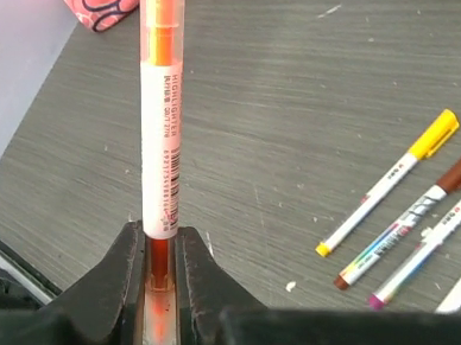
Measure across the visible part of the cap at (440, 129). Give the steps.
Physical size ≈ 4.0 cm
Edges: (416, 157), (454, 115)
Apparent size = √((454 − 416)² + (157 − 115)²) = 57 px
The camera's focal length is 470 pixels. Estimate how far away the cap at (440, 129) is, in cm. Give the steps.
Depth = focal length × physical size ÷ apparent size = 470 × 4.0 ÷ 57 = 33.0 cm
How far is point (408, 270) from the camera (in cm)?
31.2
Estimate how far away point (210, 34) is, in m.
0.541
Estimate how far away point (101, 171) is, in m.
0.558
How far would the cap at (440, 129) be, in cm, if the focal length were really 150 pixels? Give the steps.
Depth = focal length × physical size ÷ apparent size = 150 × 4.0 ÷ 57 = 10.5 cm
